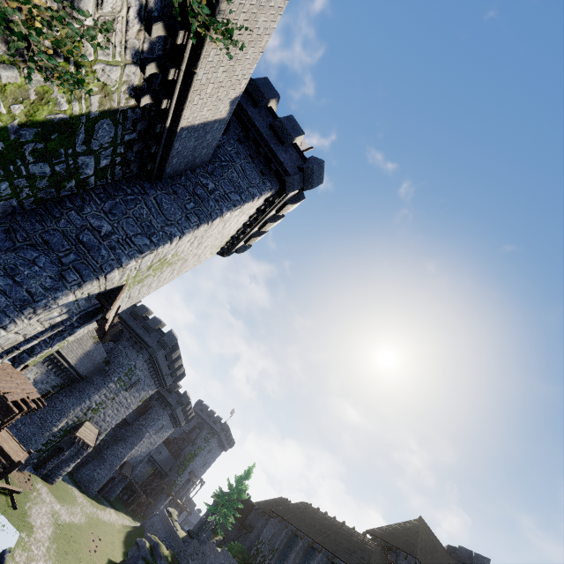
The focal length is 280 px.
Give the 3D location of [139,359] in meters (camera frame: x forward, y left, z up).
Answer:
(31.38, 15.83, -8.68)

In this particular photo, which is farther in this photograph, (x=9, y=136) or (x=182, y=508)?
(x=182, y=508)

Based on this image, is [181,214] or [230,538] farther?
[230,538]

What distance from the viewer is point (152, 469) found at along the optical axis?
57.1 m

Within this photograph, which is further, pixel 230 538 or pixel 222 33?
pixel 230 538

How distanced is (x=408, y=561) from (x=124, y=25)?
46586 mm

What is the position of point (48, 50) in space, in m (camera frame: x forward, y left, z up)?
(5.39, 4.46, 4.42)

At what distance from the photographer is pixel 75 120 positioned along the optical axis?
736 centimetres

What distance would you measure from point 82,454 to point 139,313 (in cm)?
1686

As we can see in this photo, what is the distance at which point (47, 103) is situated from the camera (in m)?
6.49

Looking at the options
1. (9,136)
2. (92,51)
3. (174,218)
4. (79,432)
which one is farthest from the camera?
(79,432)

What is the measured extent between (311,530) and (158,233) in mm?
35221

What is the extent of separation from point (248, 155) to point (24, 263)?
10760 mm

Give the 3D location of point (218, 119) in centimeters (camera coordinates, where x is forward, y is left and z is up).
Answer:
(1066, 238, 615)

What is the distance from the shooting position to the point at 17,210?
8.86 metres

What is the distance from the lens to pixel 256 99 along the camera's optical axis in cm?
1548

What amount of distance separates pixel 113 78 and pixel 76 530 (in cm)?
3821

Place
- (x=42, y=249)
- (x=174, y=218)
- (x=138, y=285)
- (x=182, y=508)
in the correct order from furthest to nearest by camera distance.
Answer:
(x=182, y=508)
(x=138, y=285)
(x=174, y=218)
(x=42, y=249)

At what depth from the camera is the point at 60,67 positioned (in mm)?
5742

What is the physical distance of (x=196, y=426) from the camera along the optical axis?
7119 cm

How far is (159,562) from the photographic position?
95.1 ft

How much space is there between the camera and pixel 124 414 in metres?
35.4

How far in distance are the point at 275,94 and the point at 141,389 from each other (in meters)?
35.0
